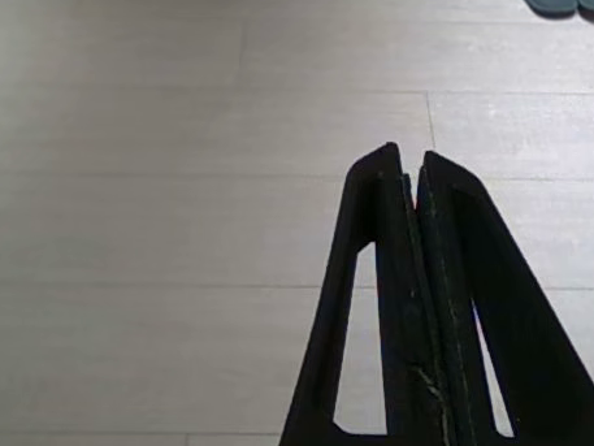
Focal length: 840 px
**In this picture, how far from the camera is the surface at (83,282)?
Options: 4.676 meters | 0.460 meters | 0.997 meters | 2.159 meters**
0.997 meters

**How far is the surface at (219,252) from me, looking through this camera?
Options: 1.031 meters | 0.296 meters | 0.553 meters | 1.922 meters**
1.031 meters

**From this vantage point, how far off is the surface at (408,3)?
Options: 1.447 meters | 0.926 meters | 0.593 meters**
1.447 meters

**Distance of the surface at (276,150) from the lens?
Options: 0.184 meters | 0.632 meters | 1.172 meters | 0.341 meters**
1.172 meters

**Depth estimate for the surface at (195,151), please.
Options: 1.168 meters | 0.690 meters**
1.168 meters

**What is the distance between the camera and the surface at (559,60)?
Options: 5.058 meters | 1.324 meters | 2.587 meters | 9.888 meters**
1.324 meters

